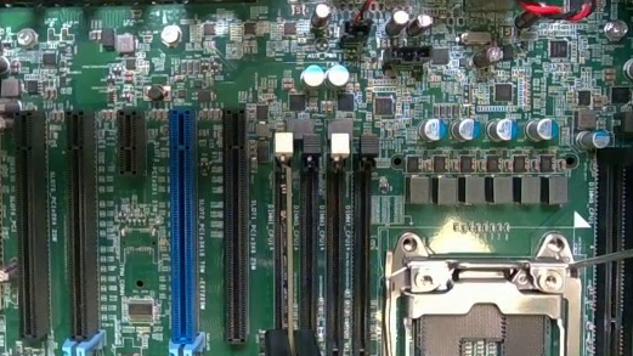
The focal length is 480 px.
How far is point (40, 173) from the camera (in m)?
0.190
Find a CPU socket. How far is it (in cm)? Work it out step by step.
Pixel: (481, 348)
Opposite edges: (384, 336), (582, 336)
Size in the image = 582 - 384 = 198 px
True size ≈ 7.7 cm
Depth = focal length * true size / size in the image = 480 * 7.7 / 198 = 18.7 cm
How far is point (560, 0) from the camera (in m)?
0.182
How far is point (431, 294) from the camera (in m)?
0.183
